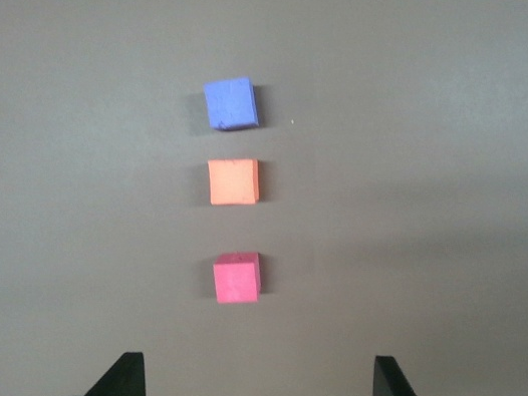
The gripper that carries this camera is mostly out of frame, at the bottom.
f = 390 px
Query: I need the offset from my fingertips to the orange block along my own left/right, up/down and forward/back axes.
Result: left 6.0 centimeters; up 10.3 centimeters; forward 37.7 centimeters
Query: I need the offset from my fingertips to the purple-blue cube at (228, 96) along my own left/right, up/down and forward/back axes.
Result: left 6.4 centimeters; up 20.9 centimeters; forward 37.0 centimeters
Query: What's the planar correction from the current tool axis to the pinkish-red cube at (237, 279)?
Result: left 5.8 centimeters; down 4.3 centimeters
